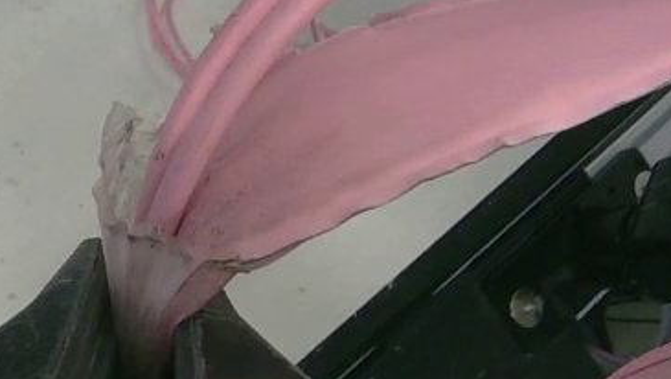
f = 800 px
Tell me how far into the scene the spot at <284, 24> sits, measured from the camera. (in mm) 119 mm
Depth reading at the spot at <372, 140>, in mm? 116 mm
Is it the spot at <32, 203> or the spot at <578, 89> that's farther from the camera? The spot at <32, 203>
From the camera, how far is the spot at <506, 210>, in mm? 655 mm
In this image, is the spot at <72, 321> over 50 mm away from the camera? Yep
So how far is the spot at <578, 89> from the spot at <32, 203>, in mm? 423 mm
